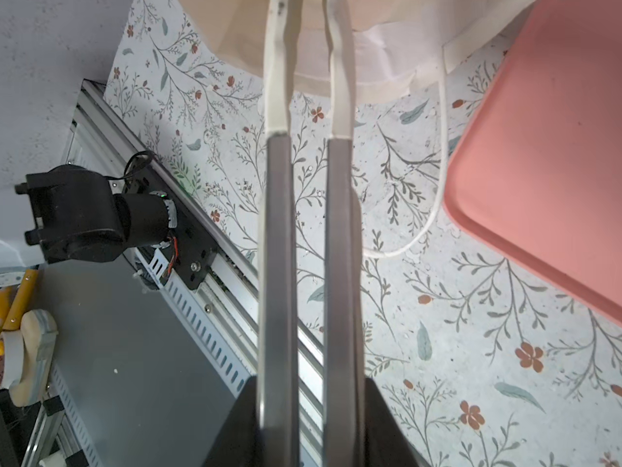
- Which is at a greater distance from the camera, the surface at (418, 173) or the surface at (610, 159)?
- The surface at (418, 173).
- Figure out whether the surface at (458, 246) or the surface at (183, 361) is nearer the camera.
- The surface at (458, 246).
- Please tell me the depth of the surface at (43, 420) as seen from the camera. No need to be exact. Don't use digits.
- Sixty-four centimetres.
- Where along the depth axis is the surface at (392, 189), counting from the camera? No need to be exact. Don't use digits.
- Twenty-eight centimetres.
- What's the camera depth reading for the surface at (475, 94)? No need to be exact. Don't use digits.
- Twenty-four centimetres.
